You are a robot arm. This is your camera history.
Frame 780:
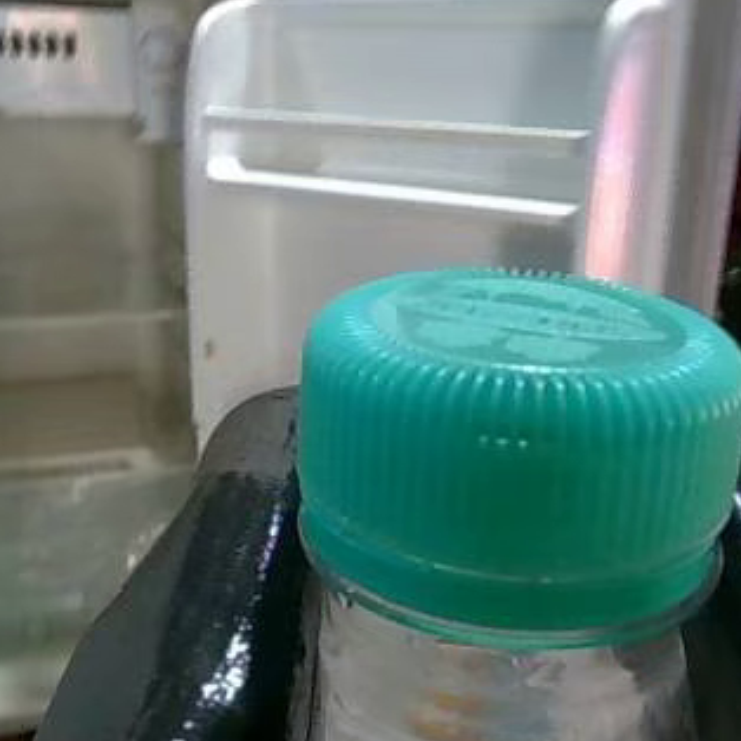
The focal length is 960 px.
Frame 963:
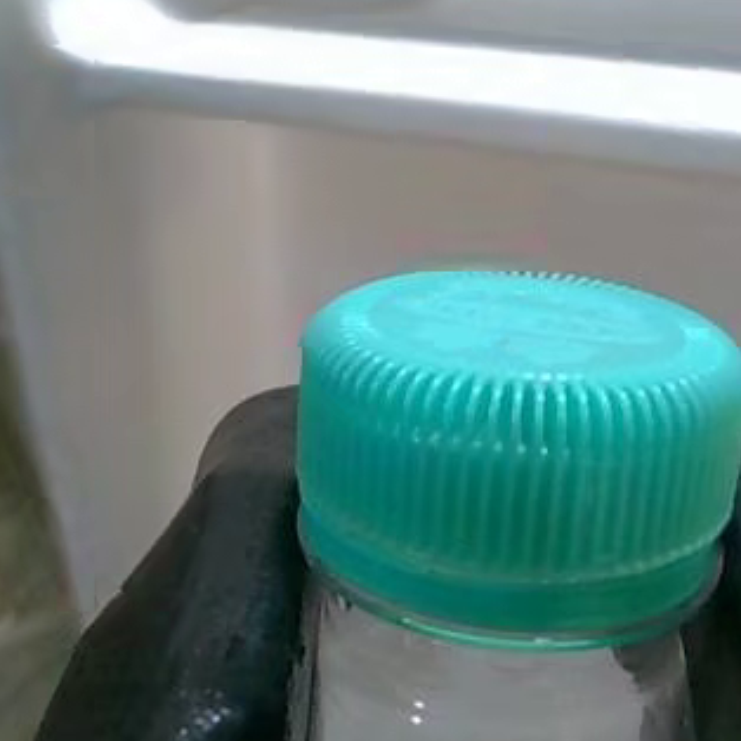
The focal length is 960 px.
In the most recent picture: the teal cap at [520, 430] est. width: 3.1cm
